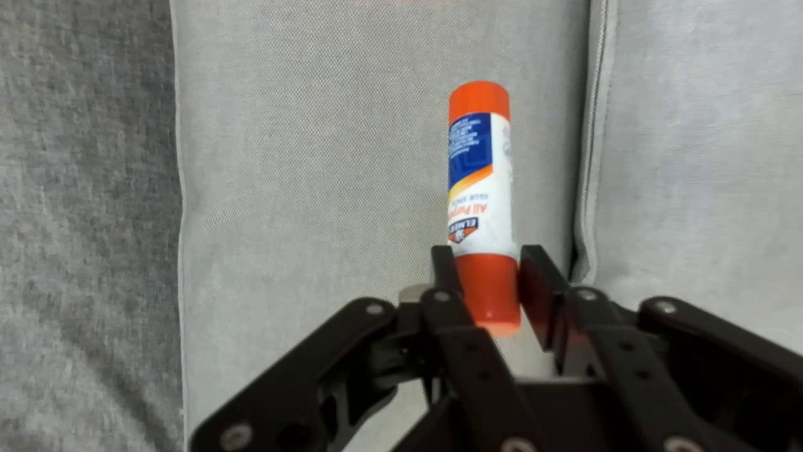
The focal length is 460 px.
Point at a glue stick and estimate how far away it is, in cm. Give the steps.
Pixel: (480, 165)
Endpoints: (448, 210), (511, 207)
Size in pixels = sqrt((511 - 448)^2 + (210 - 207)^2) = 63 px
Actual size ≈ 2.3 cm
Depth = focal length * actual size / size in pixels = 460 * 2.3 / 63 = 16.8 cm
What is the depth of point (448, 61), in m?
0.268
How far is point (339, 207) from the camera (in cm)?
27.0
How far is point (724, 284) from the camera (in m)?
0.261
